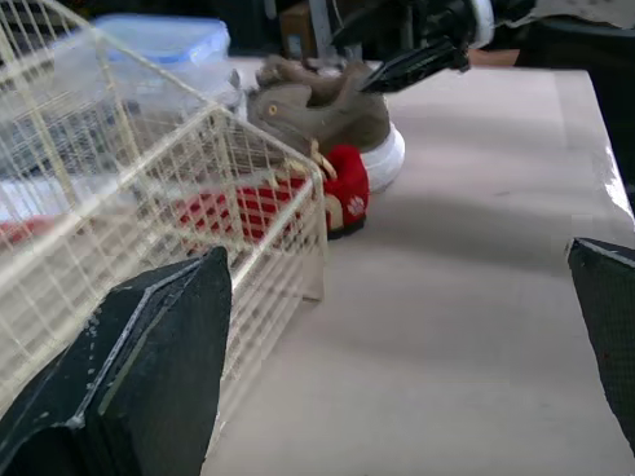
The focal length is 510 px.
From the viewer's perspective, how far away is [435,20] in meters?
0.349

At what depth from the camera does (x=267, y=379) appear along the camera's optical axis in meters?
0.314

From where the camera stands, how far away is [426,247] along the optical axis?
399 mm

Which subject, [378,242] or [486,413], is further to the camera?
[378,242]

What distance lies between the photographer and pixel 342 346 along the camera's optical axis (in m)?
0.328

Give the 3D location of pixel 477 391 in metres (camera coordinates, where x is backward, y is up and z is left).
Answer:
(-0.292, -0.089, -0.094)

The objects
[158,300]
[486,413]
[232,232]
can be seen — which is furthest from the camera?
[232,232]

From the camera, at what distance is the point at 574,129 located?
52.3cm

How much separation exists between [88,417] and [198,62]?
605 mm

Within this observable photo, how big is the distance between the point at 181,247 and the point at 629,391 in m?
0.364

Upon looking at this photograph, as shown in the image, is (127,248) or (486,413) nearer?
(486,413)

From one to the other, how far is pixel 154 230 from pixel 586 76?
552 mm

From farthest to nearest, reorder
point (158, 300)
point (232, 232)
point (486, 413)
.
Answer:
point (232, 232) → point (486, 413) → point (158, 300)

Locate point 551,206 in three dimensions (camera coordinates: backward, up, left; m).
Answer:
(-0.428, 0.028, -0.203)

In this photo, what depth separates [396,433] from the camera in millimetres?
276

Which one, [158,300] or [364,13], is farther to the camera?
[364,13]

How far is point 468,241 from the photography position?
1.312ft

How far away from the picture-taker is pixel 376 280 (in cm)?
37.4

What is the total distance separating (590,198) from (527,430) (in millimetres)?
249

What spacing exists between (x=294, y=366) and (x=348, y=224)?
140 millimetres

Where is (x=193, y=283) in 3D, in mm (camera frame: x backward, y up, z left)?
(-82, -7, 19)

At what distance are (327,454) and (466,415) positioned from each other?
0.079 metres

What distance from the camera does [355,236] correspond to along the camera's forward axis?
0.420 meters
